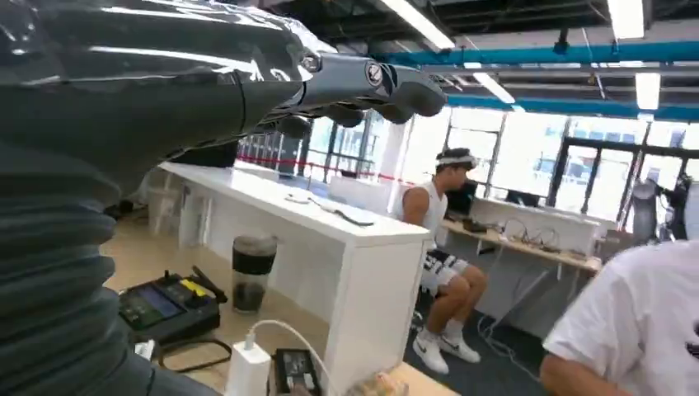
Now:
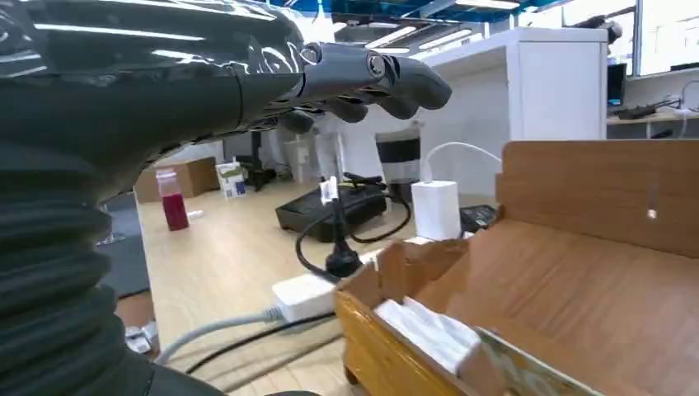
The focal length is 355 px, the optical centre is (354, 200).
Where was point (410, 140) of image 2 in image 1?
[263, 257]
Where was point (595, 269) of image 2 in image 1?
out of view
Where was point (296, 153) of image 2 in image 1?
[159, 204]
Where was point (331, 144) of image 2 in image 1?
[200, 205]
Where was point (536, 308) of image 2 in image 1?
out of view
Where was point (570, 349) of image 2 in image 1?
out of view
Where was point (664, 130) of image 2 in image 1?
[490, 247]
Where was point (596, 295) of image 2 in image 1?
out of view
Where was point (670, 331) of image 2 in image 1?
out of view
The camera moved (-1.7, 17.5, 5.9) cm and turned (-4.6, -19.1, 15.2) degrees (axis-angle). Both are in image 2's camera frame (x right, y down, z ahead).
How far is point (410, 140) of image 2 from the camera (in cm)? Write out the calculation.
In image 1: (263, 257)
Lens distortion: small
With the camera's turn undone = (263, 257) rotated by (4.6, 19.1, -15.2) degrees = (396, 233)
Parallax in y = 233 - 140 = 93 px
Pixels from centre = 233 - 200 = 33 px
Depth = (focal length · move down - pixels from centre · move ahead) / parallax = (355 · 17.5 - 33 · 5.9) / 93 = (6212.5 - 194.7) / 93 = 6017.8 / 93 = 64.7 cm
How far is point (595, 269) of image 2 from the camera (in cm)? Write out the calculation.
In image 1: out of view, so can't triangulate
Depth ≈ 19.4 cm
